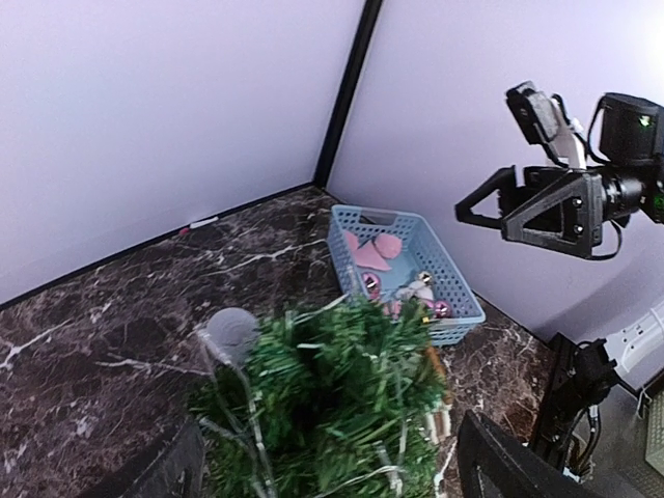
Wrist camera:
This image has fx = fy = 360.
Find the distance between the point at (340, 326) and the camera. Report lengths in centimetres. 18.9 cm
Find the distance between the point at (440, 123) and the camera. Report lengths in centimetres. 71.8 cm
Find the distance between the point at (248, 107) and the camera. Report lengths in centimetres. 63.4 cm
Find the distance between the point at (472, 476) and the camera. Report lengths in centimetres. 8.2 cm
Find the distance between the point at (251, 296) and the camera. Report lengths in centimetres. 56.6 cm
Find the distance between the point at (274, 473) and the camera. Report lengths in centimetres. 16.3 cm
